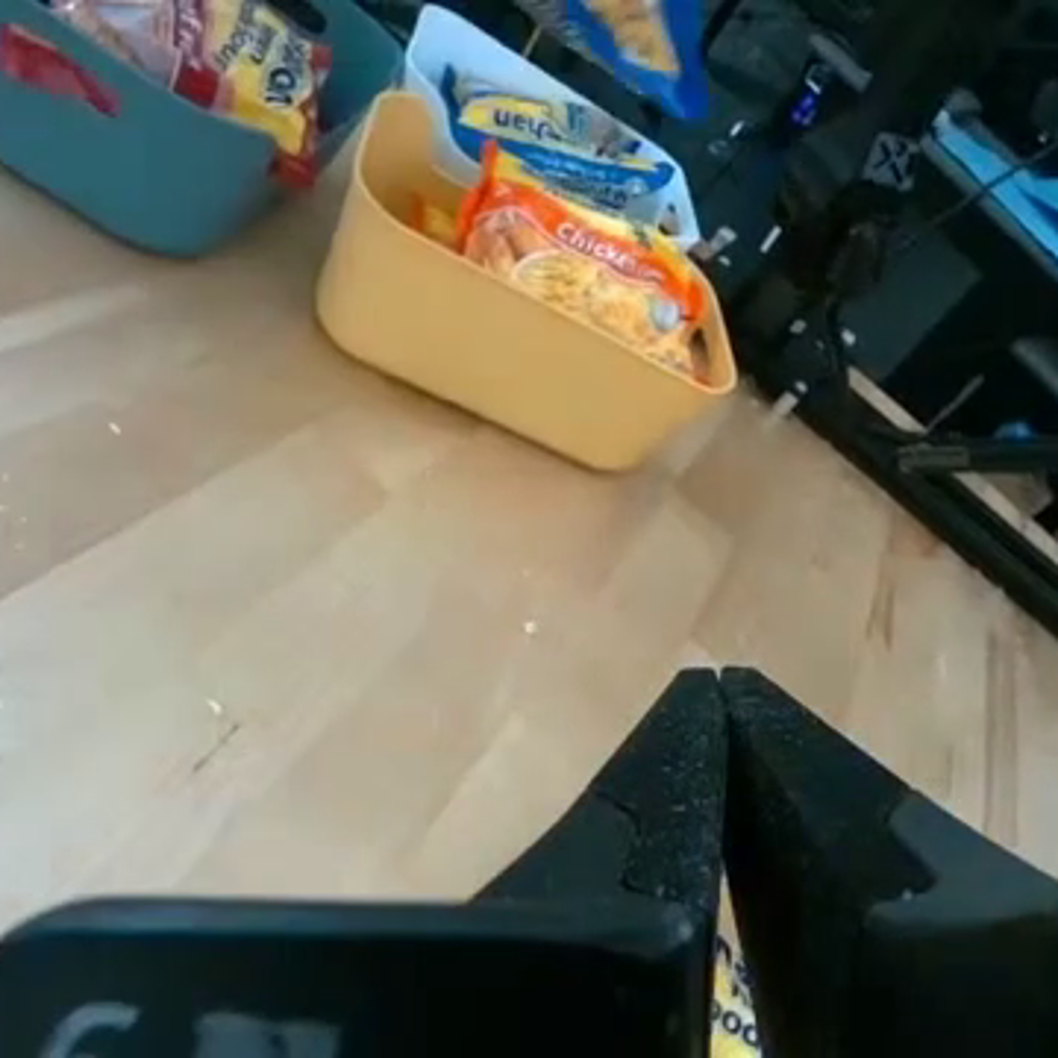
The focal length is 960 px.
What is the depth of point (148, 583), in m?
0.313
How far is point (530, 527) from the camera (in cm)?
45.0
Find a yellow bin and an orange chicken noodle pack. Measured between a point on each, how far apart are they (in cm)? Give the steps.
Yellow bin: pixel (433, 321), depth ≈ 43.3 cm
Orange chicken noodle pack: pixel (586, 260), depth ≈ 46.2 cm
Gap across the image ≈ 7.8 cm
Depth gap = 46.2 - 43.3 = 2.9 cm
Straight-line distance = sqrt(gap across the image^2 + depth gap^2) = sqrt(7.8^2 + 2.9^2) = 8.3 cm
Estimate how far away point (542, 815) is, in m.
0.345
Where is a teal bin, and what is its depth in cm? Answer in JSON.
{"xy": [154, 166], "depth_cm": 38.1}
